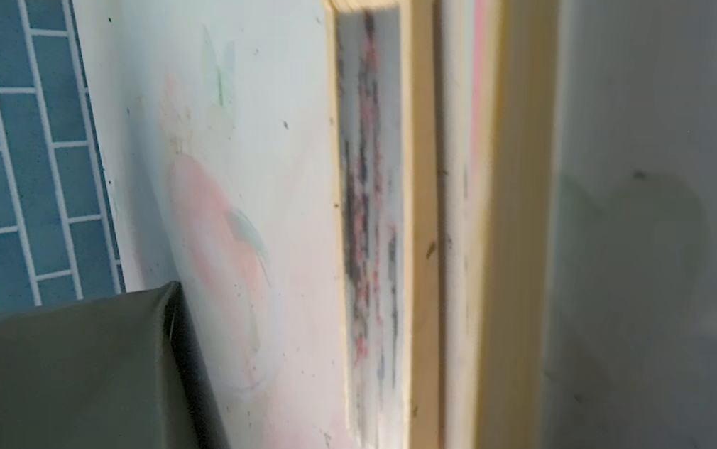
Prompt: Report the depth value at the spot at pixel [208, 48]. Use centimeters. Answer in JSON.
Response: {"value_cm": 23.6}

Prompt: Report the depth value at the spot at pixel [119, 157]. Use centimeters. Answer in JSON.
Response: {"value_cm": 54.3}

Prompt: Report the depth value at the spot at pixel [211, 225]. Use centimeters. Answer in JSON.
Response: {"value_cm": 28.6}

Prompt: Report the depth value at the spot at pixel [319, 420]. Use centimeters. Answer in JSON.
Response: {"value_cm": 19.5}

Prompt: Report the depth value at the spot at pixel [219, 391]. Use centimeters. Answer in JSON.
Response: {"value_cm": 34.0}

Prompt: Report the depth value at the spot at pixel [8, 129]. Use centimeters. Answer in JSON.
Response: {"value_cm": 69.0}

